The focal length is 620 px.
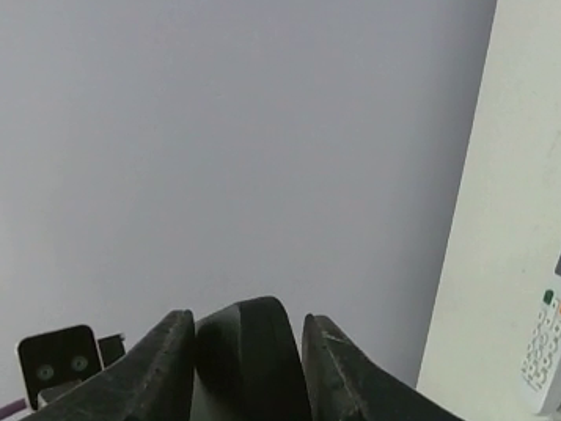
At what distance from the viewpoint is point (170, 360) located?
0.11 m

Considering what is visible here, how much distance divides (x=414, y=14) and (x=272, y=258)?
1.136 feet

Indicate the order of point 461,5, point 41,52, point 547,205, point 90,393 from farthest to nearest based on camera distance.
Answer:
1. point 461,5
2. point 41,52
3. point 547,205
4. point 90,393

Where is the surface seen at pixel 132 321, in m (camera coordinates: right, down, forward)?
(-0.176, 0.132, 0.725)

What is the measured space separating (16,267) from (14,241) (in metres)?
0.03

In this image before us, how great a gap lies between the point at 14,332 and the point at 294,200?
1.200ft

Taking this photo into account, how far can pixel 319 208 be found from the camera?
0.76 metres

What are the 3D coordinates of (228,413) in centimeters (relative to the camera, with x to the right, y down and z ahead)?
(-1.1, 4.2, 12.4)

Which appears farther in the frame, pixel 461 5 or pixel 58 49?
pixel 461 5

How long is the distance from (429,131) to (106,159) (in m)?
0.39

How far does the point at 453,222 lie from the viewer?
707mm

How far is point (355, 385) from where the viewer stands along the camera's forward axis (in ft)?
0.31

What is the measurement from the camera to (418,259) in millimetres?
765

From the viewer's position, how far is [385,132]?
769 mm

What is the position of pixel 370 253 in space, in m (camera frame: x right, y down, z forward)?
(0.109, 0.054, 0.760)

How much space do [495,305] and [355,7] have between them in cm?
41.1

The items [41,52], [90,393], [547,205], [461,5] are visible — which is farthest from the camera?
[461,5]

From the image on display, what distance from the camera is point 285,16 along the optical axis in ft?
2.50

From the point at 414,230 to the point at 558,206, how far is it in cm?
28.6

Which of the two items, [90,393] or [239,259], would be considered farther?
[239,259]

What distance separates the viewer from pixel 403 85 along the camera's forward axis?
774 mm

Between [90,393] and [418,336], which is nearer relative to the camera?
[90,393]

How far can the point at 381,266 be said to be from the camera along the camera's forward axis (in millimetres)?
761
